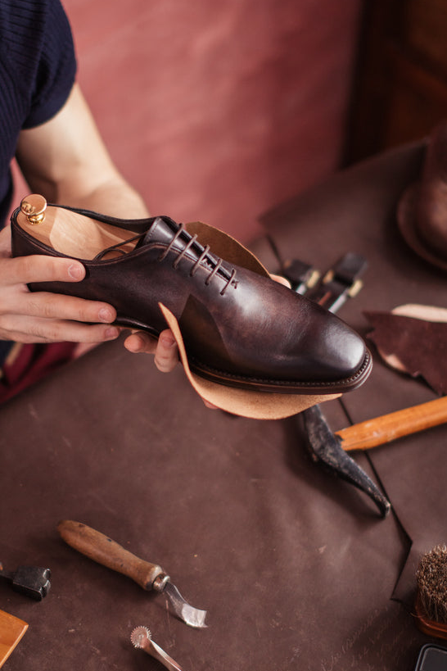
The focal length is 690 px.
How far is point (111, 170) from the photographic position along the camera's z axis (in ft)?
4.36

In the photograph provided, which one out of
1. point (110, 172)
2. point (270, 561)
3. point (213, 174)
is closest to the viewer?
point (270, 561)

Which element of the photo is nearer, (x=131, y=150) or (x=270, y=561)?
(x=270, y=561)

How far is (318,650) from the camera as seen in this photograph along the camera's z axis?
80cm

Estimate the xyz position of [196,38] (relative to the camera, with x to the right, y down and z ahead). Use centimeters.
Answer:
(-7, -78, 188)

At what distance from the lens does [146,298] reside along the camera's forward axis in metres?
0.88

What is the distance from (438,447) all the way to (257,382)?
294 mm

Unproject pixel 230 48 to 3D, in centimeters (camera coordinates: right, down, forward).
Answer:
(2, -79, 197)

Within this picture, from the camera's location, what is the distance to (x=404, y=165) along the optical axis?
55.2 inches

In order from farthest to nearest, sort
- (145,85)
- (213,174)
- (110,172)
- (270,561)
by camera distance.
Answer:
(213,174) → (145,85) → (110,172) → (270,561)

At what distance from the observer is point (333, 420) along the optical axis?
1038 millimetres

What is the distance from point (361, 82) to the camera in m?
2.37

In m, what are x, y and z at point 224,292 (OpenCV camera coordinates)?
(0.00, -0.05, 0.88)

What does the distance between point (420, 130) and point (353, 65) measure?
33 centimetres

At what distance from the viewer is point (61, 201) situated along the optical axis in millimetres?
1315

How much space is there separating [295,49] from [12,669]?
188cm

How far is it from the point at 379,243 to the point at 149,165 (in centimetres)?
98

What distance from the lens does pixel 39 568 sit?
2.75 ft

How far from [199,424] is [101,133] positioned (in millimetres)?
1129

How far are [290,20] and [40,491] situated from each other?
5.33ft

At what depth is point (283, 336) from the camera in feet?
2.93

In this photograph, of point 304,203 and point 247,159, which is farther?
point 247,159

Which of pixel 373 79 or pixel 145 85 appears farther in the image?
pixel 373 79
